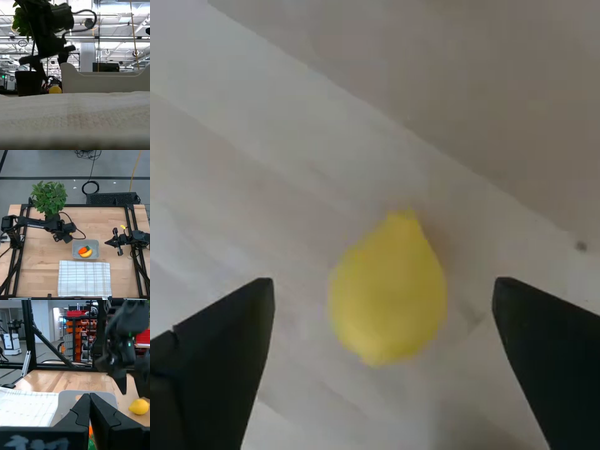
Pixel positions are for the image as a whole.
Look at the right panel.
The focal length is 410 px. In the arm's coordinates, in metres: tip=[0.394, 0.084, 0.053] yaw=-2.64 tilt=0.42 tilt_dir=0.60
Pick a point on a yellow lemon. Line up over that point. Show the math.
Yellow lemon: pixel (388, 290)
Spot straight below the gripper: (421, 248)
Offset right in the picture ~ -0.007 m
Offset up in the picture ~ -0.010 m
Picture right, in the arm's axes = (cos(yaw), sin(yaw)) = (cos(-2.64), sin(-2.64)) = (-0.877, -0.481)
Picture up, in the arm's axes = (-sin(yaw), cos(yaw)) = (0.481, -0.877)
Move = offset right * picture right + offset up * picture up = -0.007 * (-0.877, -0.481) + (-0.010) * (0.481, -0.877) = (0.001, 0.012) m
New position = tip + move = (0.394, 0.084) + (0.001, 0.012) = (0.395, 0.096) m
Length of the move = sqrt(0.001**2 + 0.012**2) = 0.012 m
Lined up before the move (within 0.02 m)? 0.012 < 0.02, so yes
